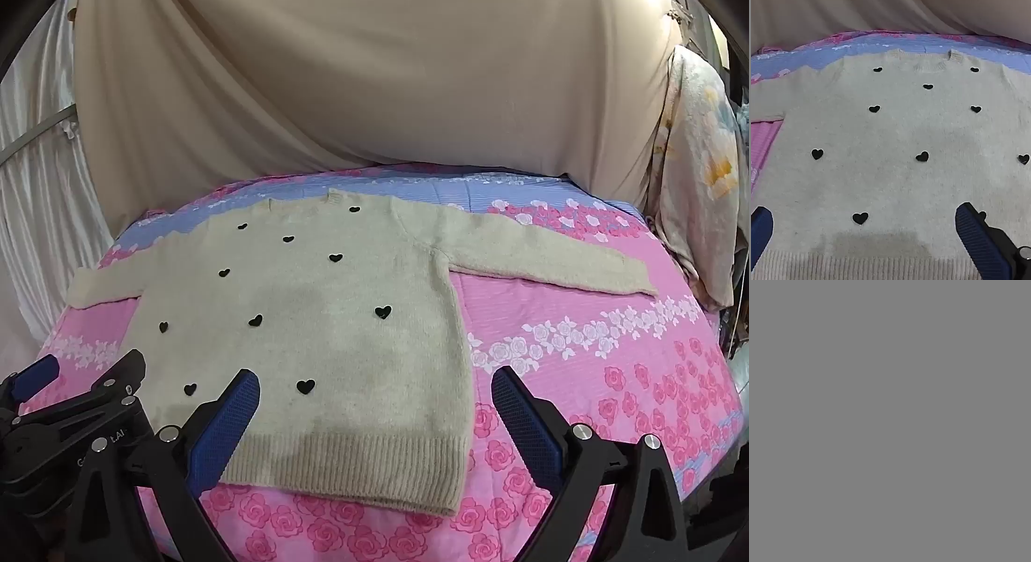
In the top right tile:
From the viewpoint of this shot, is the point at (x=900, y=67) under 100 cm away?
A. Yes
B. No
A. Yes
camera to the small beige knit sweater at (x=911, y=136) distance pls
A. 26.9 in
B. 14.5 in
B. 14.5 in
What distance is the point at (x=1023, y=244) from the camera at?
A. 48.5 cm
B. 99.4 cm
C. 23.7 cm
C. 23.7 cm
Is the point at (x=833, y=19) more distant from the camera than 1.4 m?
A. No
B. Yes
A. No
